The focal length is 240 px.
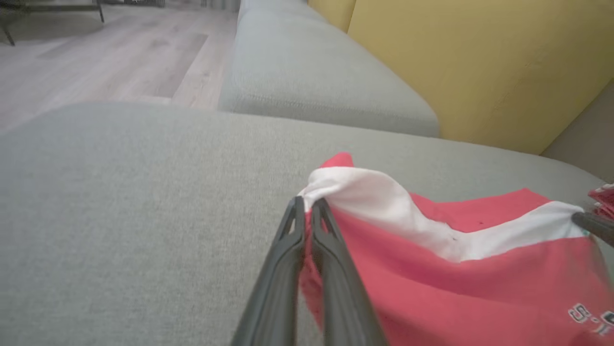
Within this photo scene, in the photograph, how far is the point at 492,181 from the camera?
0.32 meters

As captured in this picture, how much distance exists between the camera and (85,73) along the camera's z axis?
3.467 feet

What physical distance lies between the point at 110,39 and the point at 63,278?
6.398ft

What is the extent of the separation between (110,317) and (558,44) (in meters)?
0.79

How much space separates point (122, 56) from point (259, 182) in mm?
1609

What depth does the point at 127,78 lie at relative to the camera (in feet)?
3.62

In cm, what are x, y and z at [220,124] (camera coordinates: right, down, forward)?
(-11.2, -7.7, 30.3)

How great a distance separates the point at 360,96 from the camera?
1.807ft

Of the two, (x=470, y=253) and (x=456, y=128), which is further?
(x=456, y=128)

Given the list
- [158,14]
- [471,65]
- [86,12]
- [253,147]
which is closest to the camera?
[253,147]

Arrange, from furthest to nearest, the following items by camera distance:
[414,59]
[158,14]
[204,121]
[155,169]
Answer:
[158,14] > [414,59] > [204,121] > [155,169]

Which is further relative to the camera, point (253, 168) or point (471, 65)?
point (471, 65)

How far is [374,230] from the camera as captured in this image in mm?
118

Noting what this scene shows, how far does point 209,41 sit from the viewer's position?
1792mm

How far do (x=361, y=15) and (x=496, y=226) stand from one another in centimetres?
134.5

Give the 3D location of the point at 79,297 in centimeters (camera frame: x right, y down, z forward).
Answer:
(-13.4, 6.7, 13.1)

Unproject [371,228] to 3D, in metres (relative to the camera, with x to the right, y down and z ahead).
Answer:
(0.032, 0.023, 0.118)

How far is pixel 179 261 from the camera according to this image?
0.516ft

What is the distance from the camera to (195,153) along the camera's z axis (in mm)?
245

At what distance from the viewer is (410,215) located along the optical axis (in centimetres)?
12.5

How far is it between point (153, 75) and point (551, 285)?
5.055 feet

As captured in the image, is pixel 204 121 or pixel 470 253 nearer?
pixel 470 253

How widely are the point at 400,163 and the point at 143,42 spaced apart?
1.91 m
